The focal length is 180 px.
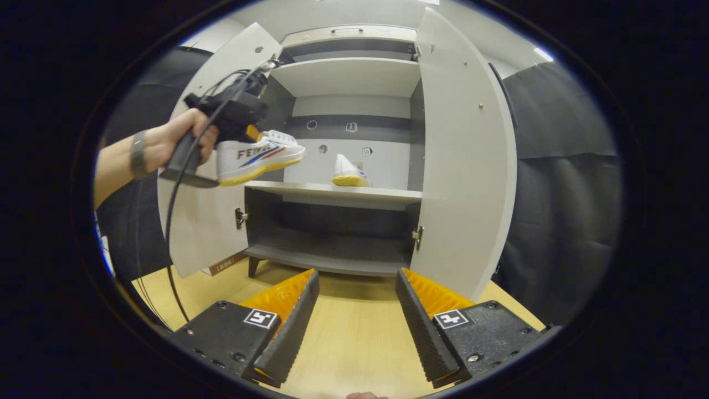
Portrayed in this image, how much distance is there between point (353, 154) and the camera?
0.644 metres

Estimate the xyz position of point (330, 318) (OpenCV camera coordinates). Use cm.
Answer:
(-5.9, 30.3, 33.2)

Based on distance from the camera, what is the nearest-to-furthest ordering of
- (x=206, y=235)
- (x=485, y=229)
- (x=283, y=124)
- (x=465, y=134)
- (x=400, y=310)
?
1. (x=485, y=229)
2. (x=465, y=134)
3. (x=206, y=235)
4. (x=400, y=310)
5. (x=283, y=124)

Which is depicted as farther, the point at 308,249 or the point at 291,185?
the point at 308,249

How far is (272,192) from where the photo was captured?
0.564 meters

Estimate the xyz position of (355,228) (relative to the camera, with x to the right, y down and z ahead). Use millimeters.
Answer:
(-4, 104, 656)

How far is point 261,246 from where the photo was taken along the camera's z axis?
447mm

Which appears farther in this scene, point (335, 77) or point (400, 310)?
point (335, 77)

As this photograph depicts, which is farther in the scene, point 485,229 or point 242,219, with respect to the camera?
point 242,219

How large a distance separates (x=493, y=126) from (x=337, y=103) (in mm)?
658

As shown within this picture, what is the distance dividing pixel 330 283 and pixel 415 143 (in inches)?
22.25

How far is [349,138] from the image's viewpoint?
63.5 cm

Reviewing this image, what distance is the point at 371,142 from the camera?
2.066ft

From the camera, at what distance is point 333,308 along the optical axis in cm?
36.8

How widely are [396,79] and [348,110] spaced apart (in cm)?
24.2

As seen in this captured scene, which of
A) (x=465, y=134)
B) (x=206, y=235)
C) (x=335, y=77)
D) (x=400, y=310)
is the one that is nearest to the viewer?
(x=465, y=134)

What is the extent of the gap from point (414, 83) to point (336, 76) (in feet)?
0.908

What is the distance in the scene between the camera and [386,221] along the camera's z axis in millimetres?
641

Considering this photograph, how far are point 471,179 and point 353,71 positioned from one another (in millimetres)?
550

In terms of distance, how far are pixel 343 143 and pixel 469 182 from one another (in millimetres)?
546

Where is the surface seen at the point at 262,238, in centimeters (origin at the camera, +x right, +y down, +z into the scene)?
(-30.1, 12.6, 50.4)

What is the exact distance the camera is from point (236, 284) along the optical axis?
1.263ft

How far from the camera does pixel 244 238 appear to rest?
0.412 meters
